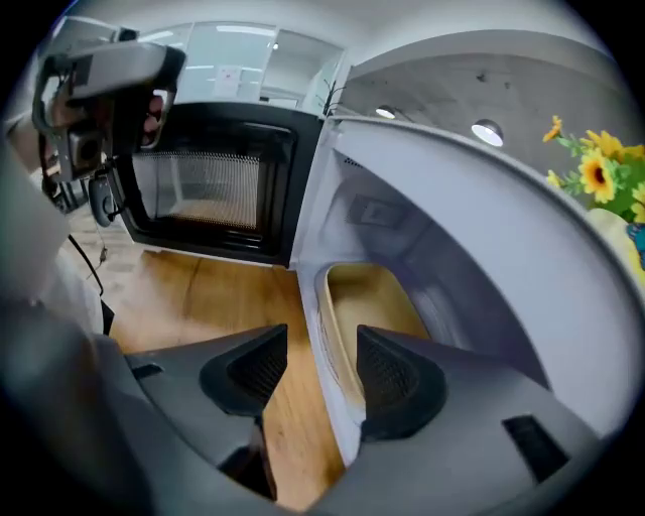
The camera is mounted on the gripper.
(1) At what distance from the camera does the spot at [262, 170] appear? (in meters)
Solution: 0.156 m
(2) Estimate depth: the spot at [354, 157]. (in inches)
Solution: 4.1 in
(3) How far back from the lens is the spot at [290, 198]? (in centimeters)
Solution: 17.5 cm
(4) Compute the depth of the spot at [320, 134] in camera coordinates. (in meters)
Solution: 0.125 m
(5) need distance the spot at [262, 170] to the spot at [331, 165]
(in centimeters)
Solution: 7.9 cm
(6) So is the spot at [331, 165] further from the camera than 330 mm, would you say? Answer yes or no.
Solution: No
